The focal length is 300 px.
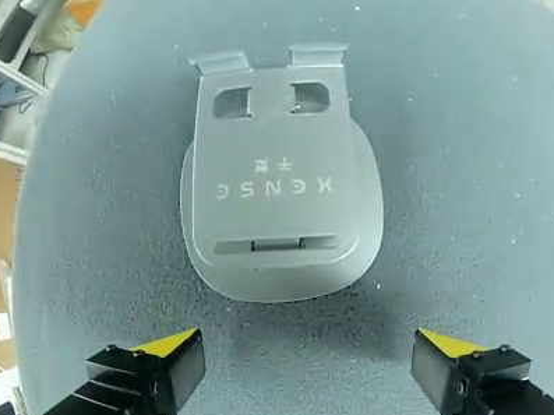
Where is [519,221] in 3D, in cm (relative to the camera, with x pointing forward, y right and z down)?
(11.1, 12.1, 0.4)

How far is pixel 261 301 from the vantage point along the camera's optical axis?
0.387ft

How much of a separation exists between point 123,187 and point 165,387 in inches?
3.81

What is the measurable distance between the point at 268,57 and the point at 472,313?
15.8cm

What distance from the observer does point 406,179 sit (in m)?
0.119

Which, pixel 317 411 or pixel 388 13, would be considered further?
pixel 388 13

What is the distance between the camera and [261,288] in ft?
0.387

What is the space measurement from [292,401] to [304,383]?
1.1 cm

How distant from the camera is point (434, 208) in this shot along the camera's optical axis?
0.117m

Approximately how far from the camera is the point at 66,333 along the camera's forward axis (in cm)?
12.5

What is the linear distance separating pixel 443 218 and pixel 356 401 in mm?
92

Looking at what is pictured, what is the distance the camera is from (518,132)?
0.383 ft

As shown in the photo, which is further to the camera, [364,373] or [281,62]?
[281,62]

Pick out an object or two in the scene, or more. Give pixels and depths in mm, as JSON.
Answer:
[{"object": "phone stand", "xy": [279, 203], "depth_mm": 101}]

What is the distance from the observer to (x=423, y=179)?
0.119 meters

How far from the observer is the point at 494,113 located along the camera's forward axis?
11.9 centimetres

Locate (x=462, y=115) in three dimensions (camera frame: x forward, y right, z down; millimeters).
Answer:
(121, 91, -49)
